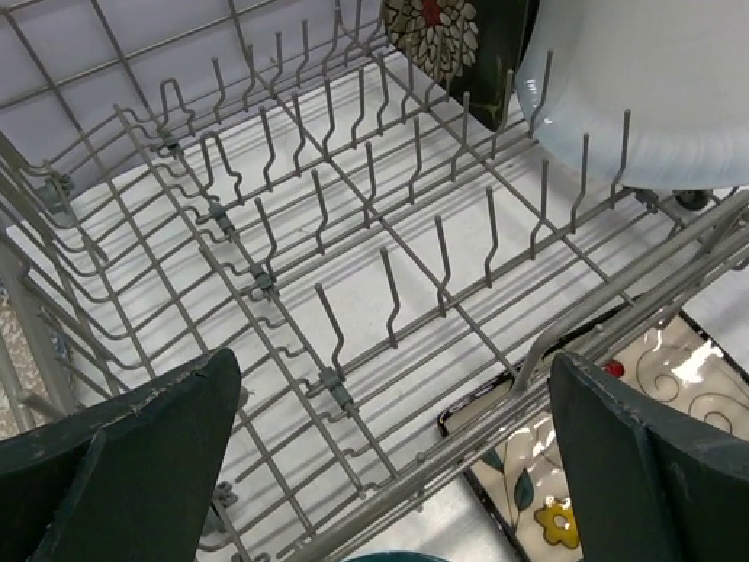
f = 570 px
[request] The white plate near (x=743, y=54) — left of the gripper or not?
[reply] No
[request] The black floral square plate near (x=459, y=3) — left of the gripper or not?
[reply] No
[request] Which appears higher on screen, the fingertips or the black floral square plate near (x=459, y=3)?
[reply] The black floral square plate near (x=459, y=3)
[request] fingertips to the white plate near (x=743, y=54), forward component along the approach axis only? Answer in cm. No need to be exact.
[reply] About 27 cm
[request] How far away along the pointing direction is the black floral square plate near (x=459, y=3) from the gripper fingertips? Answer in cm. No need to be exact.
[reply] About 41 cm
